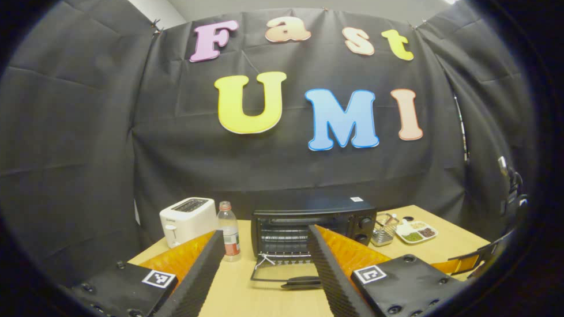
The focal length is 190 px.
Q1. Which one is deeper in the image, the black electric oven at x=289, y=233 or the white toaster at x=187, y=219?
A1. The black electric oven

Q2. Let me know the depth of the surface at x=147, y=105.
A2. 777 millimetres

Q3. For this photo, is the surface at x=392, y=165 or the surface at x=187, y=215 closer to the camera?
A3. The surface at x=187, y=215

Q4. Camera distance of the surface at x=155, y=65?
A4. 769 millimetres

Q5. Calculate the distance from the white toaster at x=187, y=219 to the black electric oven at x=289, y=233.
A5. 348 millimetres

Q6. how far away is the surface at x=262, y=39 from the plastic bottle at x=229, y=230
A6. 1028 millimetres

